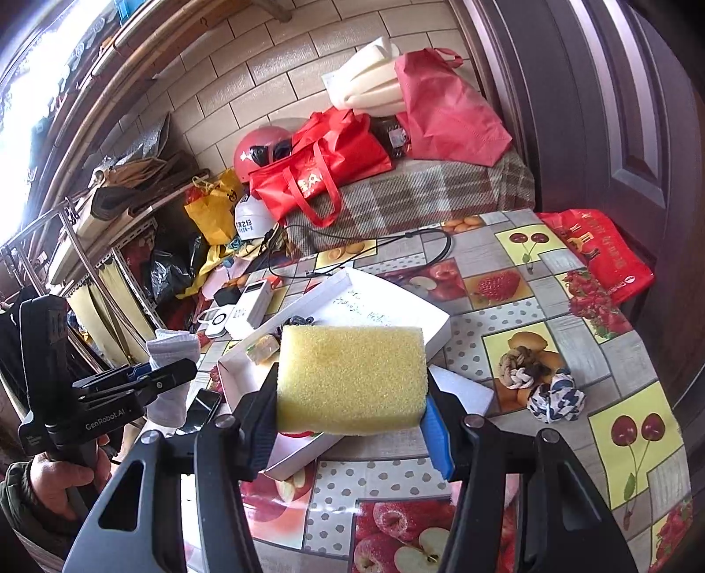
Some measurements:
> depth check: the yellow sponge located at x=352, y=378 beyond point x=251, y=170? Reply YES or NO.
NO
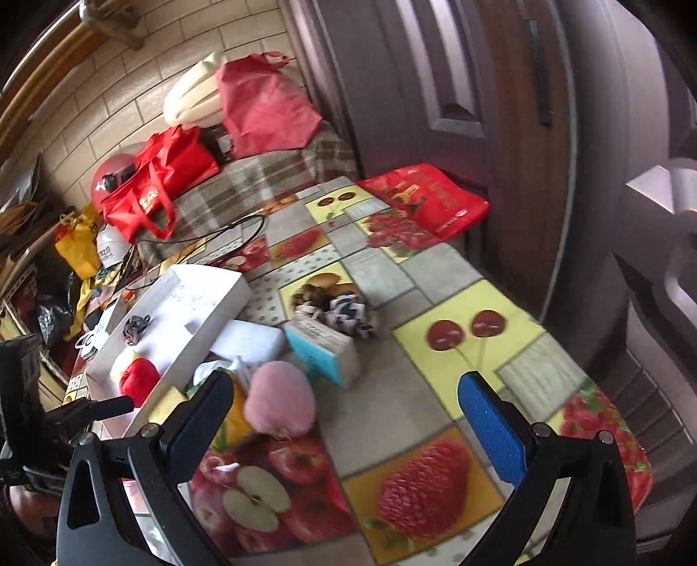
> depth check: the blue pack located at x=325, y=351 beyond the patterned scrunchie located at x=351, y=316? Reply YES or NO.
NO
